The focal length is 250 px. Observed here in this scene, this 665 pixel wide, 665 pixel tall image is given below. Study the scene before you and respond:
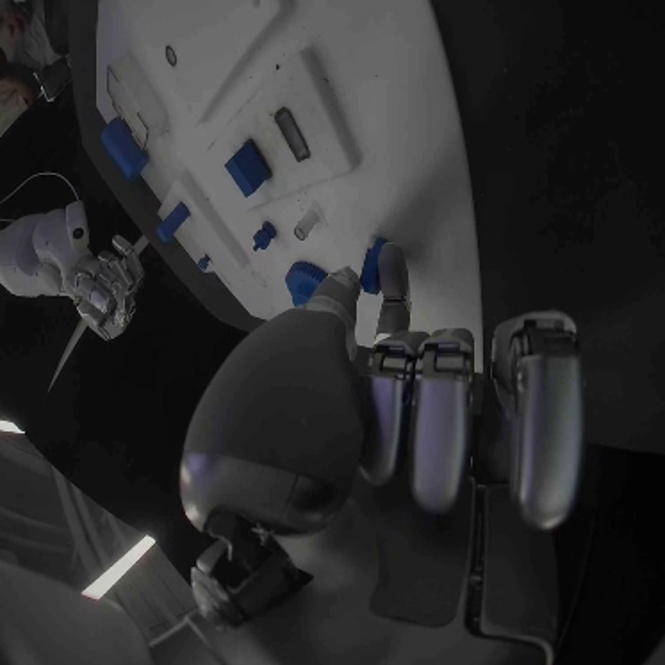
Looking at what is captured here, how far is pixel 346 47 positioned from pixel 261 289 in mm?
261

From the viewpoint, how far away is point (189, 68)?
9.7 centimetres

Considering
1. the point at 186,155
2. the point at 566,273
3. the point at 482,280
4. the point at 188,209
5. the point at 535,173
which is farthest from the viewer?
the point at 188,209

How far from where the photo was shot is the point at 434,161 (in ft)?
0.295

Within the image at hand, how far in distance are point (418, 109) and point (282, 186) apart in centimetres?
9.1

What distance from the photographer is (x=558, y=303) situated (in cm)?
10.6

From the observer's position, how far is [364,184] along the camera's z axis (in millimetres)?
119

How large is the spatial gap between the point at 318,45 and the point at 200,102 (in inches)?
3.61

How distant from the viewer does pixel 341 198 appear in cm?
13.5

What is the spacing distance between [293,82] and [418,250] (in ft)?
0.323

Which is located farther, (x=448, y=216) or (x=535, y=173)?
(x=448, y=216)

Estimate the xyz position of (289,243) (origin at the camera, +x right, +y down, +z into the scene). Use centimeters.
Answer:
(-3.7, -6.0, 19.7)

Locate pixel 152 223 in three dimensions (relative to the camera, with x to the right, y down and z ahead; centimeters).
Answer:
(-38.5, -17.5, 41.1)

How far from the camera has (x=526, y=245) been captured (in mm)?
97

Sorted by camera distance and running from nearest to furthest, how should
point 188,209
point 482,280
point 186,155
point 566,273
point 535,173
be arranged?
point 535,173, point 566,273, point 482,280, point 186,155, point 188,209

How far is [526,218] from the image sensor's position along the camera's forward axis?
8.8 cm

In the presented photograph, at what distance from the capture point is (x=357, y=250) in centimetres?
16.1

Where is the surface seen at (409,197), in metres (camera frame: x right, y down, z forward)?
(0.039, -0.055, 0.111)

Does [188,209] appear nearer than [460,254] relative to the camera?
No

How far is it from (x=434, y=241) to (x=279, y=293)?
205 millimetres

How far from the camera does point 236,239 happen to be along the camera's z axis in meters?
0.242

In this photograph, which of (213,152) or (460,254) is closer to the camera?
(460,254)

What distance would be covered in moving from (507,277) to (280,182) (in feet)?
0.479
